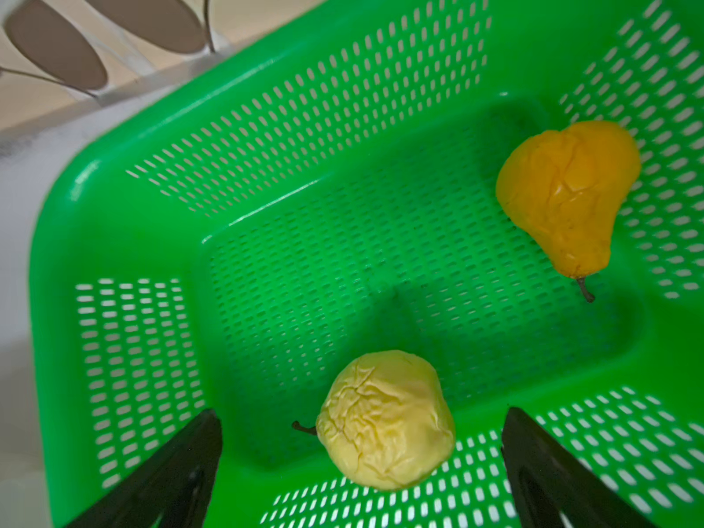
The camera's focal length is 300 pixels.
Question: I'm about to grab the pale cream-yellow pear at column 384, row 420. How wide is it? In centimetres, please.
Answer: 7.1 cm.

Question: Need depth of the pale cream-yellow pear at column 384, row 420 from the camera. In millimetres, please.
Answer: 151 mm.

